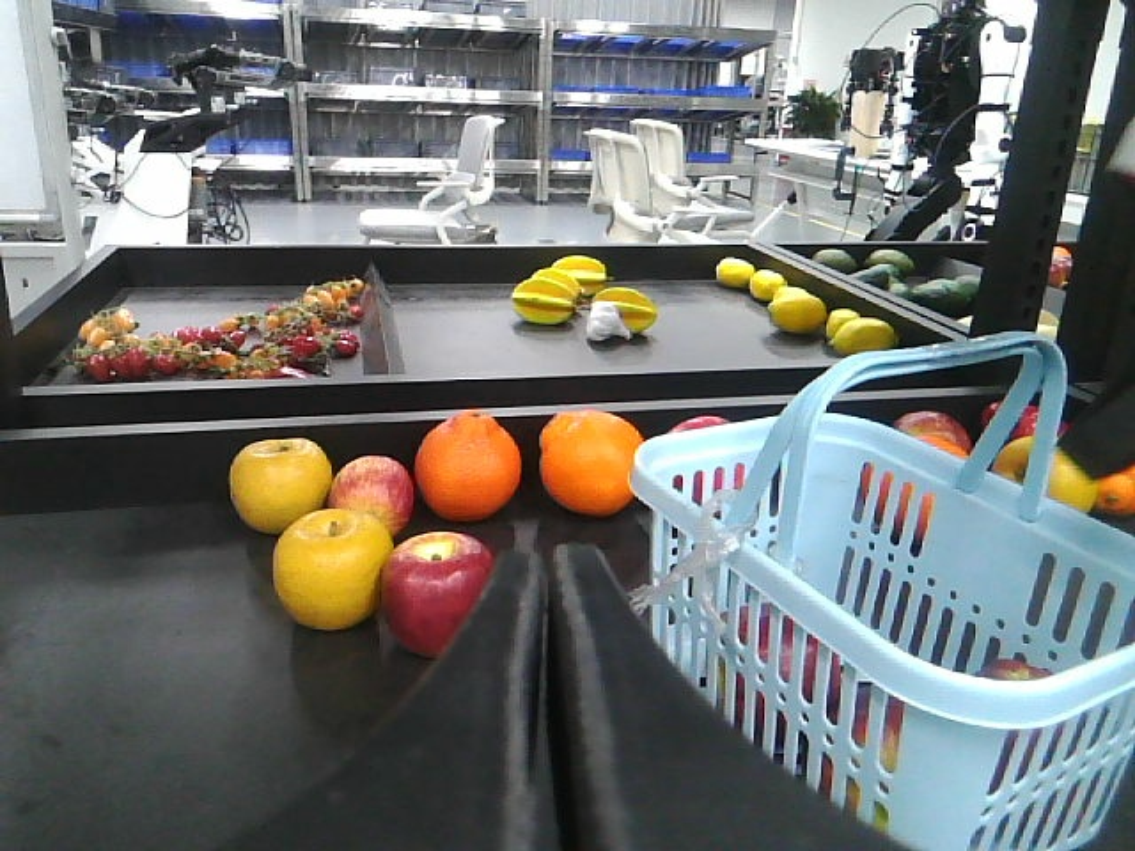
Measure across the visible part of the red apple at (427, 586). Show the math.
True size ≈ 7.9 cm
Opposite edges: (395, 637), (461, 534)
Size in pixels = √((461 - 395)² + (637 - 534)²) = 122 px
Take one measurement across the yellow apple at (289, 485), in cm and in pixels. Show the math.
True size ≈ 7.8 cm
Opposite edges: (229, 485), (328, 485)
Size in pixels = 328 - 229 = 99 px
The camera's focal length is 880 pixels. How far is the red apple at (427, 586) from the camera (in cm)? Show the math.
Depth = focal length · true size / size in pixels = 880 · 7.9 / 122 = 57.0 cm
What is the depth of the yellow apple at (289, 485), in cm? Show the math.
Depth = focal length · true size / size in pixels = 880 · 7.8 / 99 = 69.3 cm
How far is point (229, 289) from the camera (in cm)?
148.5
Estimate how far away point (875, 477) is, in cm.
58.9
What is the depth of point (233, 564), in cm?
68.9
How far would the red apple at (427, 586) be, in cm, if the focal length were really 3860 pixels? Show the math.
Depth = focal length · true size / size in pixels = 3860 · 7.9 / 122 = 250.0 cm
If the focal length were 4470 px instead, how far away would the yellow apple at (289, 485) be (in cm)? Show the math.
Depth = focal length · true size / size in pixels = 4470 · 7.8 / 99 = 352.2 cm
